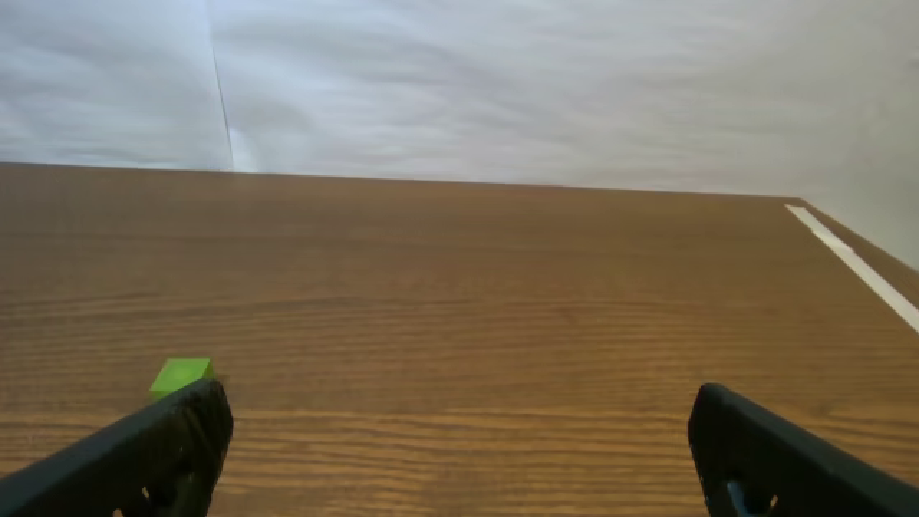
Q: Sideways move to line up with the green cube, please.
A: Left: 18.0 centimetres.
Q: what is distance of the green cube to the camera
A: 28.8 centimetres.
